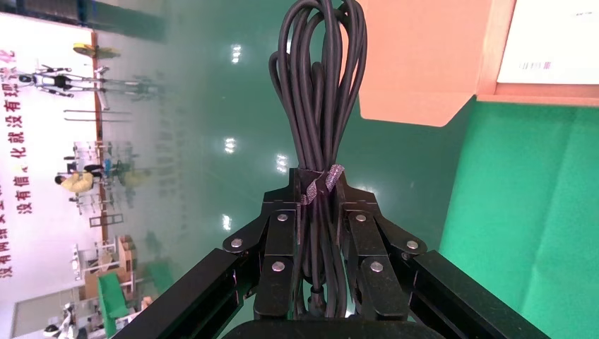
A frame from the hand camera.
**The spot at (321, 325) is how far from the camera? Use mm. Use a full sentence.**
The camera is separated from the spot at (321, 325) by 68 millimetres.

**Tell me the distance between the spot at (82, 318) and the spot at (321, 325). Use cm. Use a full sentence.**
The Euclidean distance from the spot at (82, 318) to the spot at (321, 325) measures 497.7 centimetres.

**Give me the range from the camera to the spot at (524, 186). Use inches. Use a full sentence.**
Along the camera's viewing axis, the spot at (524, 186) is 15.0 inches out.

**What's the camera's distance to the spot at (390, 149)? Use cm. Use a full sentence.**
Along the camera's viewing axis, the spot at (390, 149) is 51.7 centimetres out.

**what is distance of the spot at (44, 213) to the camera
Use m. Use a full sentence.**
The estimated depth of the spot at (44, 213) from the camera is 3.726 metres.

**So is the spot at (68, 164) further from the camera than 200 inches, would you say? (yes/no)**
no

